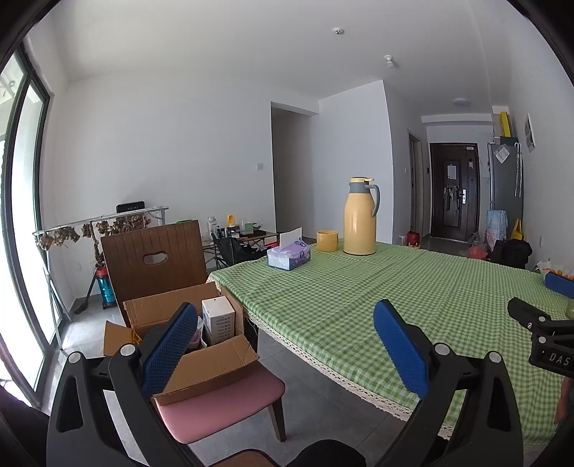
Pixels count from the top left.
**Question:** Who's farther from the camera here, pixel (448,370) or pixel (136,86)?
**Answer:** pixel (136,86)

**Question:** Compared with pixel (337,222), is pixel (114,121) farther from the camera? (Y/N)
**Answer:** N

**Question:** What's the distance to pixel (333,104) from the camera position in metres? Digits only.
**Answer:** 3.20

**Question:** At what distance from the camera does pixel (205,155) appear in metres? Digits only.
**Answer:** 2.46

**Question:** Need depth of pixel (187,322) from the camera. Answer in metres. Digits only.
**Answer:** 0.10

